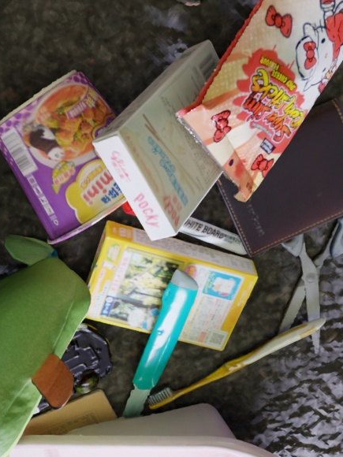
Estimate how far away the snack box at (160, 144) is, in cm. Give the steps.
Edge pixels: (105, 164), (217, 55)
True size across the line of sight ~ 11.7 cm
Size in pixels = sqrt((217 - 105)**2 + (164 - 55)**2) = 156 px
Focal length ~ 720 px
Depth = focal length * true size / size in pixels = 720 * 11.7 / 156 = 54.0 cm
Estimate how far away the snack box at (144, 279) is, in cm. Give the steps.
Edge pixels: (91, 267), (243, 309)
True size across the line of sight ~ 14.0 cm
Size in pixels = sqrt((243 - 91)**2 + (309 - 267)**2) = 158 px
Depth = focal length * true size / size in pixels = 720 * 14.0 / 158 = 63.8 cm
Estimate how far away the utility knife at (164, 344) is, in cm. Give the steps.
Edge pixels: (188, 274), (127, 418)
True size across the line of sight ~ 14.2 cm
Size in pixels = sqrt((188 - 127)**2 + (418 - 274)**2) = 156 px
Depth = focal length * true size / size in pixels = 720 * 14.2 / 156 = 65.5 cm
